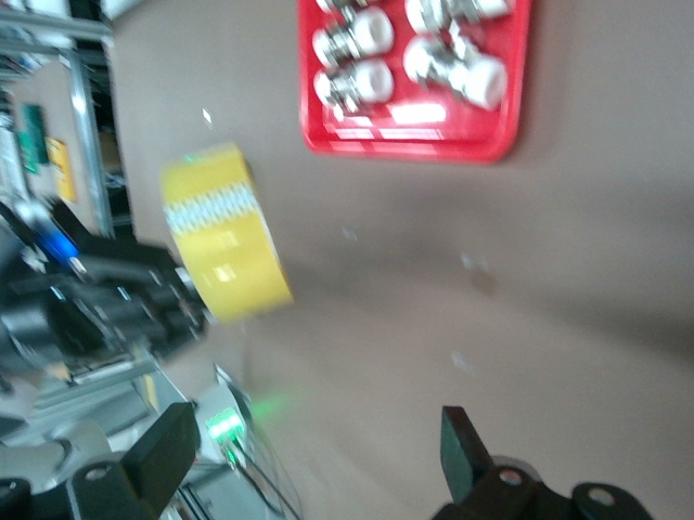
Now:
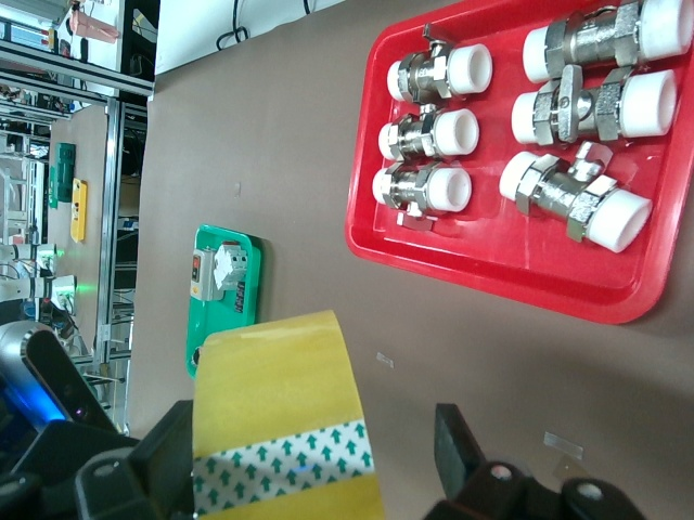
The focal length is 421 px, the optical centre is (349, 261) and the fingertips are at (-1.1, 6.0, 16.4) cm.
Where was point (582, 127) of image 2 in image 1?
[454, 14]
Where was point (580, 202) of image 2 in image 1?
[457, 74]
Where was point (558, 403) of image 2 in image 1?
[468, 232]
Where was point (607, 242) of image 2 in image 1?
[480, 101]
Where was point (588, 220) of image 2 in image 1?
[464, 87]
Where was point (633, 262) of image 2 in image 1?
[498, 113]
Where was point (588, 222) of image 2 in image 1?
[464, 89]
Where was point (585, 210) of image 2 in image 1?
[460, 80]
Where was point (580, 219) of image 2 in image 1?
[459, 88]
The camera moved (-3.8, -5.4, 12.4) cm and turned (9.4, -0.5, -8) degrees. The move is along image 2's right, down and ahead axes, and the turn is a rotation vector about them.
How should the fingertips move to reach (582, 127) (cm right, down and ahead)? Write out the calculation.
In image 1: (454, 14)
Lens distortion: small
Without the rotation = (454, 14) rotated by (-9.4, 0.5, 8) degrees = (476, 114)
Shift in x = 476 - 582 = -106 px
Pixels from centre = 476 - 349 = 127 px
Depth = (focal length · move right - pixels from centre · move ahead) / shift = (421 · (-3.8) - 127 · 12.4) / (-106) = (-1599.8 - 1574.8) / (-106) = -3174.6 / (-106) = 29.9 cm
Right of the camera ≈ 16.7 cm
Down from the camera ≈ -9.7 cm
From the fingertips = (right, down, depth) - fingertips = (16.7, -9.7, 29.9) - (-1.1, 6.0, 16.4) = (17.8, -15.7, 13.5) cm
Between the fingers? no
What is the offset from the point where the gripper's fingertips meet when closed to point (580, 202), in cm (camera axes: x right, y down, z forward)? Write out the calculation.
In image 1: (457, 74)
Lens distortion: small
Without the rotation = (457, 74) rotated by (-9.4, 0.5, 8) degrees = (474, 167)
Shift in x = 474 - 580 = -106 px
Pixels from centre = 474 - 349 = 125 px
Depth = (focal length · move right - pixels from centre · move ahead) / shift = (421 · (-3.8) - 125 · 12.4) / (-106) = (-1599.8 - 1550) / (-106) = -3149.8 / (-106) = 29.7 cm
Right of the camera ≈ 16.4 cm
Down from the camera ≈ -4.3 cm
From the fingertips = (right, down, depth) - fingertips = (16.4, -4.3, 29.7) - (-1.1, 6.0, 16.4) = (17.5, -10.3, 13.3) cm
Between the fingers? no
